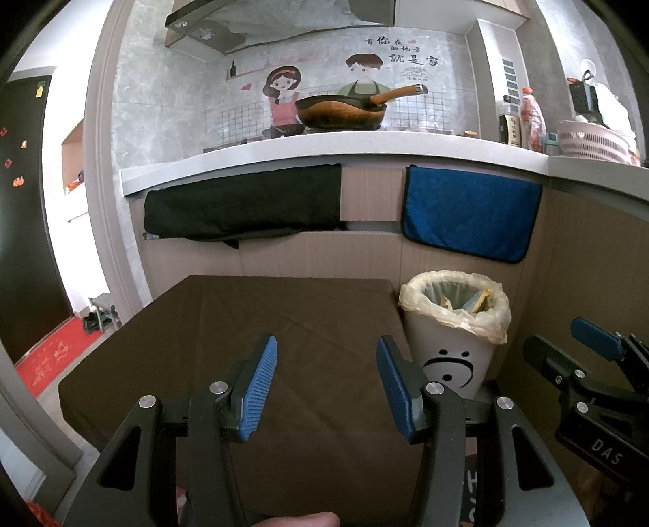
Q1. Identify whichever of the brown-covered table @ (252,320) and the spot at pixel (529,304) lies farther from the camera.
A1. The spot at pixel (529,304)

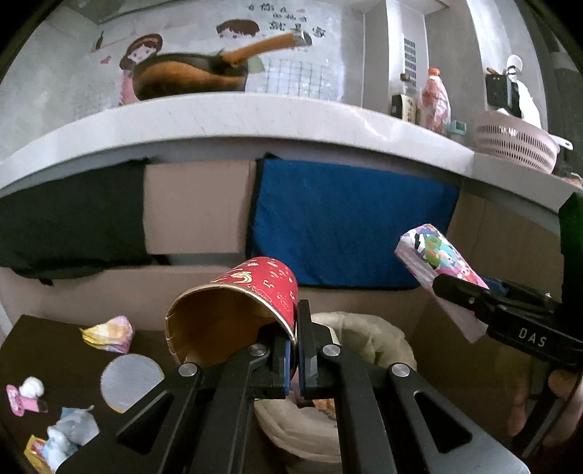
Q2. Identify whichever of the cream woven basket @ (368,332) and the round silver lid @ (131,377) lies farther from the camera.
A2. The cream woven basket

